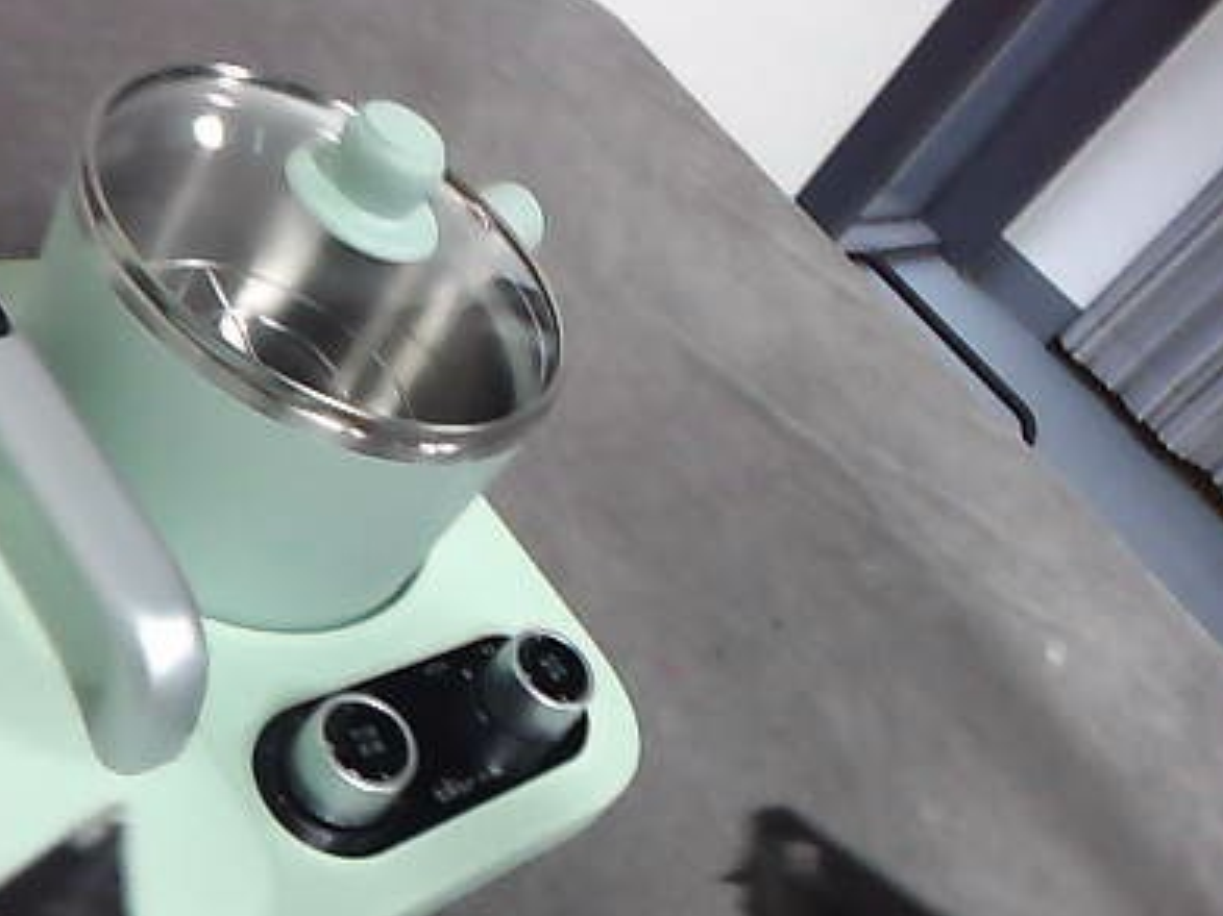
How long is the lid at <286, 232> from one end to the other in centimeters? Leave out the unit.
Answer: 15.5
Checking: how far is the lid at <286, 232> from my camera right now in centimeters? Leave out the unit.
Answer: 41.8
